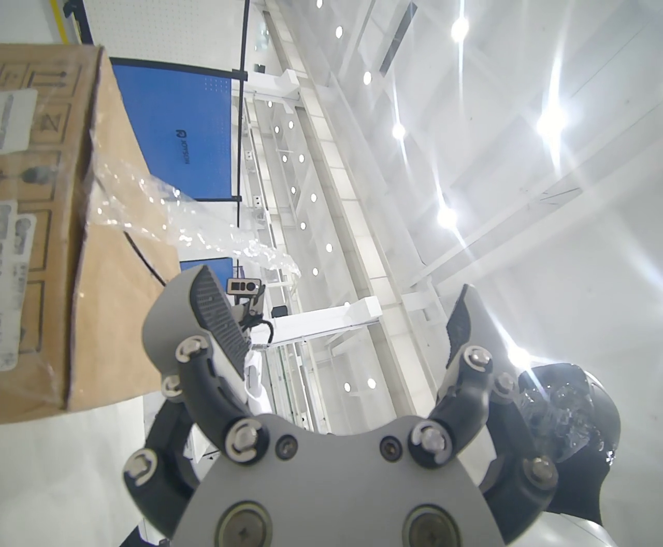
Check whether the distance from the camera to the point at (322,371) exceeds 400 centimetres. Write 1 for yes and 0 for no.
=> 1
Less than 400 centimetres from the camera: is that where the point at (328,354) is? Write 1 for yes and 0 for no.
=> 0
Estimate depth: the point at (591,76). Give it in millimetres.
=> Its depth is about 2743 millimetres.
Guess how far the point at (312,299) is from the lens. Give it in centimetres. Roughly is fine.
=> Looks like 706 centimetres.
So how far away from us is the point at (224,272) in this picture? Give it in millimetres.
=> Roughly 4087 millimetres.
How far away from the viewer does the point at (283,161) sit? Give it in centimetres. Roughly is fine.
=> The depth is 790 centimetres.
